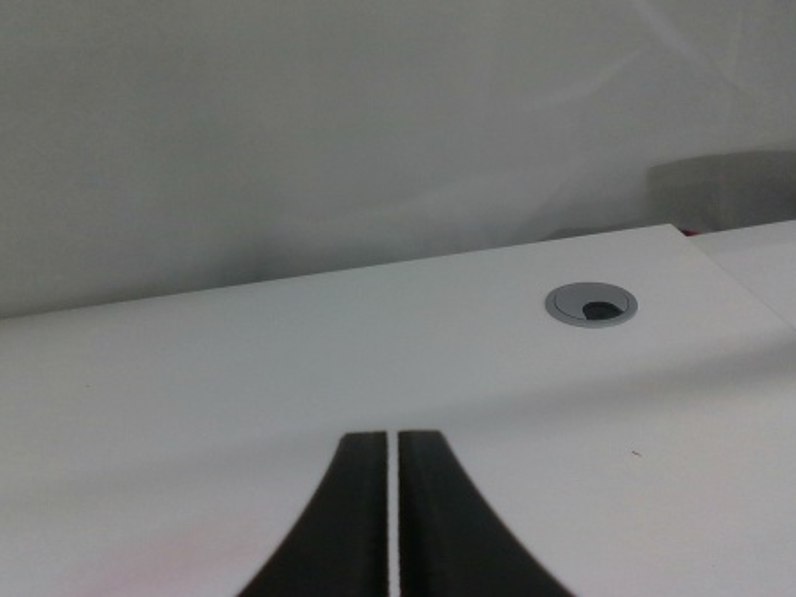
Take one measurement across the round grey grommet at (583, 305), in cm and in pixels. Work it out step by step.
Actual span ≈ 5.7 cm
Edge pixels: (546, 305), (636, 305)
Span in pixels = 636 − 546 = 90 px
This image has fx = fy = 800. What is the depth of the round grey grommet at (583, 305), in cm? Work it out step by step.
Distance from the camera = focal length × actual span ÷ span in pixels = 800 × 5.7 ÷ 90 = 50.7 cm
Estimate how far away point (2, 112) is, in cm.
51.7
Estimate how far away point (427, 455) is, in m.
0.11
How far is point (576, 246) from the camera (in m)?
0.61
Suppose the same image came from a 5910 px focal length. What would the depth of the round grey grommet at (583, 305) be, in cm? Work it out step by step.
Distance from the camera = focal length × actual span ÷ span in pixels = 5910 × 5.7 ÷ 90 = 374.3 cm
